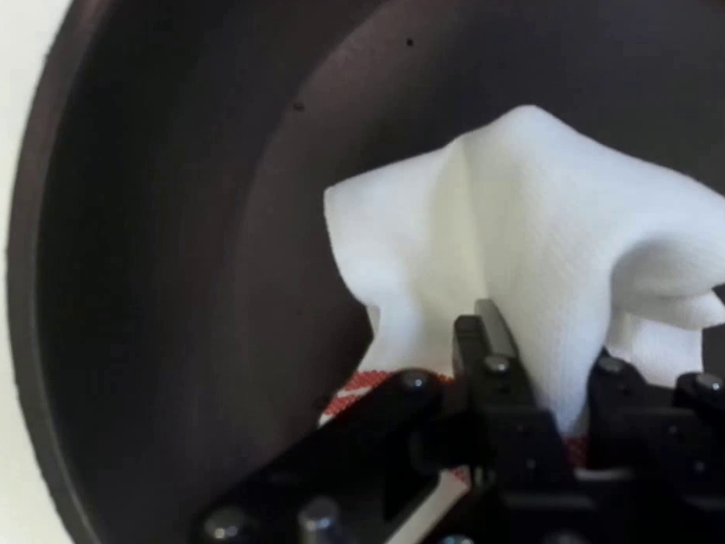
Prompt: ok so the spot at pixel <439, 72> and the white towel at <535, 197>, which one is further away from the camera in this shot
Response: The spot at pixel <439, 72>.

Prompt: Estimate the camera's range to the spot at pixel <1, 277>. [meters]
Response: Approximately 0.209m.

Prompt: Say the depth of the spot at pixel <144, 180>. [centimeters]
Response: Approximately 17.6cm.

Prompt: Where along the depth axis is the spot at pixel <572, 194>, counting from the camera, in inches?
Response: Approximately 5.0in.

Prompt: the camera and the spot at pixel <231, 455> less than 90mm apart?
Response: No.

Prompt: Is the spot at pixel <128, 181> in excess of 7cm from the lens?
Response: Yes.

